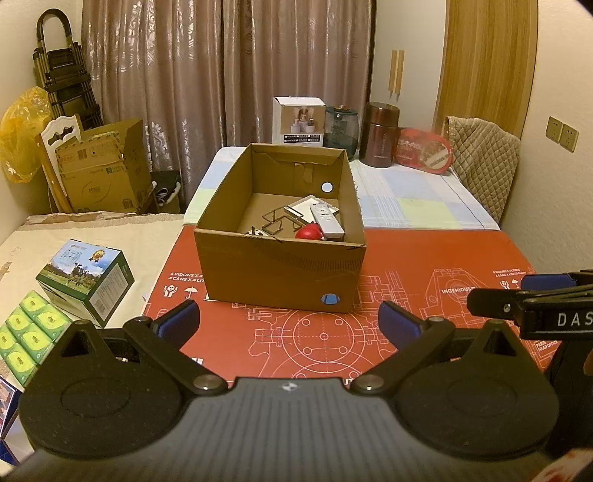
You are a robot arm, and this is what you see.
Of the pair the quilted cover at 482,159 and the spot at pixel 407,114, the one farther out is the spot at pixel 407,114.
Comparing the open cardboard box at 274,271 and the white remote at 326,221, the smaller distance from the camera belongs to the open cardboard box.
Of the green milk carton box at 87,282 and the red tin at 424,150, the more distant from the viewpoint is the red tin.
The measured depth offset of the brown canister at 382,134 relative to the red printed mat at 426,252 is 25.5 centimetres.
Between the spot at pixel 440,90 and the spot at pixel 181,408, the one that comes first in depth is the spot at pixel 181,408.
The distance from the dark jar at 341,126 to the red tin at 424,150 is 29.1 centimetres.
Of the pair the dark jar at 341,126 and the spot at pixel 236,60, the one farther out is the spot at pixel 236,60.
